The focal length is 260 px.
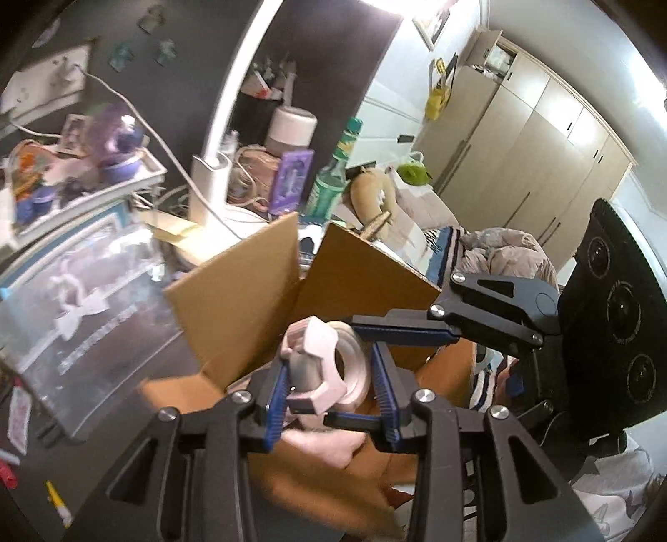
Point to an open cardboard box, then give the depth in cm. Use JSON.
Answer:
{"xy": [234, 300], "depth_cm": 17.2}

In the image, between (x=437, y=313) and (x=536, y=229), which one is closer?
(x=437, y=313)

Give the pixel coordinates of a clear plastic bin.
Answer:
(79,283)

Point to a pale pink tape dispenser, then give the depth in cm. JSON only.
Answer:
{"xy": [319, 367], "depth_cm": 9.7}

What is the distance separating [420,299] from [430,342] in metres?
0.101

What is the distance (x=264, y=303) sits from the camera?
0.688 ft

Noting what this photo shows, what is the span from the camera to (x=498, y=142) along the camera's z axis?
1.793 metres

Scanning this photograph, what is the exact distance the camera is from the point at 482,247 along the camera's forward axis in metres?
1.251

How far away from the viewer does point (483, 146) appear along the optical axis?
1.900 meters

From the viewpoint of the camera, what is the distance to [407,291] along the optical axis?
0.216 meters

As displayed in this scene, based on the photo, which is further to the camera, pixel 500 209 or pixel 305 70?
pixel 500 209

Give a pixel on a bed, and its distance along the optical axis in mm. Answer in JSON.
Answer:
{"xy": [492, 254], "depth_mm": 1020}

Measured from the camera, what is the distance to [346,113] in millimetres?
434

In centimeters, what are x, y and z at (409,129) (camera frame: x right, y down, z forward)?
(49.2, -96.4, 135.6)

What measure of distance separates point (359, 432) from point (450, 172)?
2.631 metres

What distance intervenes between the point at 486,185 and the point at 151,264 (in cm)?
271.0

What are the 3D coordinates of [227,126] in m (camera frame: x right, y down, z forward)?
(-0.197, -0.293, 0.390)

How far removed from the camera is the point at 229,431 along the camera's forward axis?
0.200 feet

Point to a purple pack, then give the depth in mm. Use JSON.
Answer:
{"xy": [292, 179], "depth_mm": 483}

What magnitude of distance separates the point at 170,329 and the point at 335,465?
0.232m

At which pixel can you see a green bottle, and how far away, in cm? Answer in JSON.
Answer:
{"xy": [334, 179], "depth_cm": 39.6}

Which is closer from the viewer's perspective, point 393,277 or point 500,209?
point 393,277

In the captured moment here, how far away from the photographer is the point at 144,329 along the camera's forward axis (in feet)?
0.735
